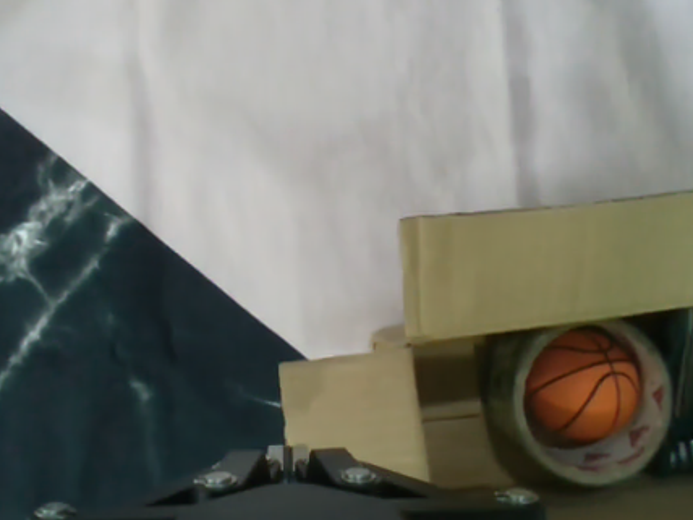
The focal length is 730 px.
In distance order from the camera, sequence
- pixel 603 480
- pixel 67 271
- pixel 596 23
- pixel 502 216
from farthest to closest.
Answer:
pixel 596 23 → pixel 67 271 → pixel 603 480 → pixel 502 216

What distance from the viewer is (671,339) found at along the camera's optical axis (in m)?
0.399

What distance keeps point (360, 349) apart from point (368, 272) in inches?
1.82

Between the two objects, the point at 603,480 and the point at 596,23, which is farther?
the point at 596,23

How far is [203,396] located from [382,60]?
0.230 m

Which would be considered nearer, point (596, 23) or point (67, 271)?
point (67, 271)

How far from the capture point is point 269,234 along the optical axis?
440mm

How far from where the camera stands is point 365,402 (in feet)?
0.982

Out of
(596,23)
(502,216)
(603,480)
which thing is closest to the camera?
(502,216)

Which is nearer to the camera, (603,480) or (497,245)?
(497,245)

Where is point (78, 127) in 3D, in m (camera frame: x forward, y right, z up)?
(0.431, -0.161, 0.080)

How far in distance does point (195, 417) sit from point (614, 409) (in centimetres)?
23.4

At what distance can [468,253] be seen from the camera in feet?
0.936

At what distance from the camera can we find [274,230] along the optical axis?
440 millimetres

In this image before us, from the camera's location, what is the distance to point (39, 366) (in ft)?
1.399

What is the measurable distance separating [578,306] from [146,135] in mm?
268

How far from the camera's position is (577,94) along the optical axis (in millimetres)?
457

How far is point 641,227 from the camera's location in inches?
11.27

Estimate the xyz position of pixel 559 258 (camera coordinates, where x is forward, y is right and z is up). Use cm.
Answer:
(28.9, 8.2, 0.1)

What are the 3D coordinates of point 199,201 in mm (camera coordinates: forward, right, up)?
(437, -88, 35)

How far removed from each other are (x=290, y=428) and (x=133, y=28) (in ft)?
0.891

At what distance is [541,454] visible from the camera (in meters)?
0.383

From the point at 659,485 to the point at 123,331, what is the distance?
317mm
